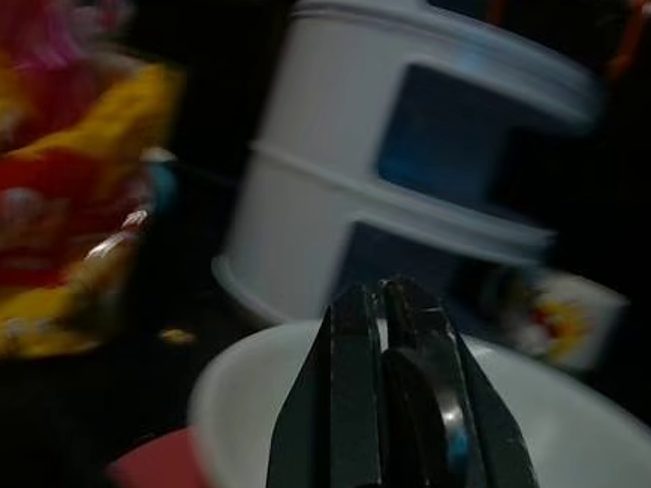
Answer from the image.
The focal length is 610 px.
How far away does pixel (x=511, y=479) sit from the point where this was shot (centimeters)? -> 6.8 cm
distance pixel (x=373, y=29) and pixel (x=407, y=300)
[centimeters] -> 31.4 cm
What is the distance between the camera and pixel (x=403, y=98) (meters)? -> 0.374 m
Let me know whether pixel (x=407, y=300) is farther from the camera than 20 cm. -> no
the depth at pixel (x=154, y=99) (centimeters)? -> 31.0 cm
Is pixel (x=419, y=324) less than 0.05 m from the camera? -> no
